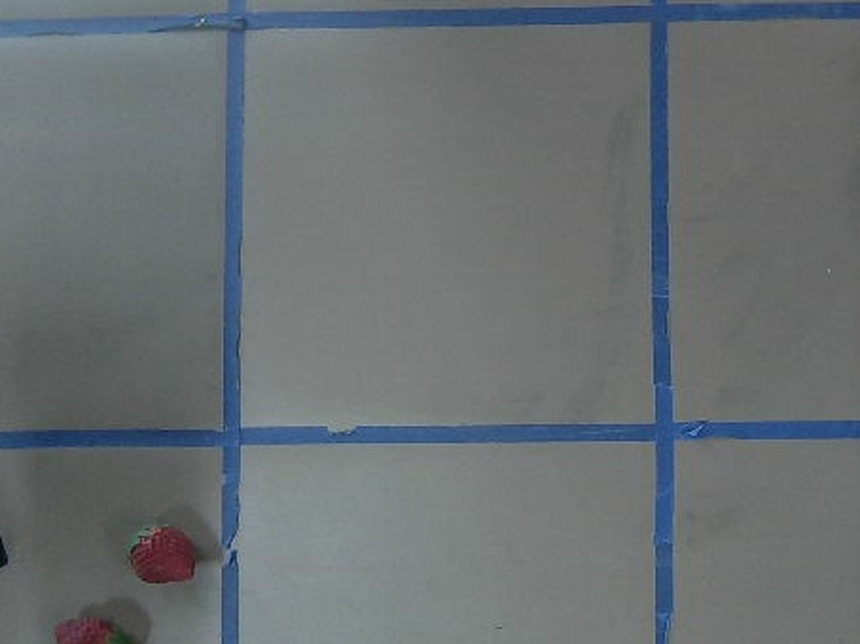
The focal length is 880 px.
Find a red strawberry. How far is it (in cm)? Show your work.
Pixel: (161, 552)
Opposite edges: (161, 527), (161, 582)
Size in pixels = 582 - 527 = 55 px
Physical size ~ 2.9 cm
Depth = focal length * physical size / size in pixels = 880 * 2.9 / 55 = 46.4 cm
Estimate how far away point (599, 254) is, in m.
0.496
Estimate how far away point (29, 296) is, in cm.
49.8
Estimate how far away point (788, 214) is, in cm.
49.5
